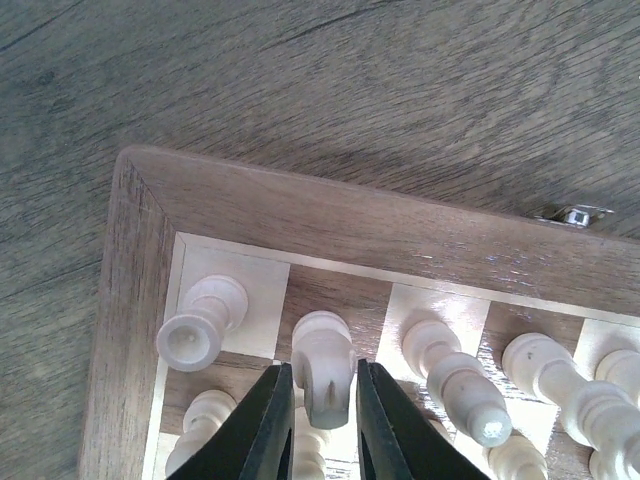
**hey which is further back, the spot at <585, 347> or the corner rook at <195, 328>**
spot at <585, 347>

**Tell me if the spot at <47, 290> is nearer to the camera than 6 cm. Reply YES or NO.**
NO

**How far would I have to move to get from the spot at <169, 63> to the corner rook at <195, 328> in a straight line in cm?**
9.3

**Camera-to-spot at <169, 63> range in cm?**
12.9

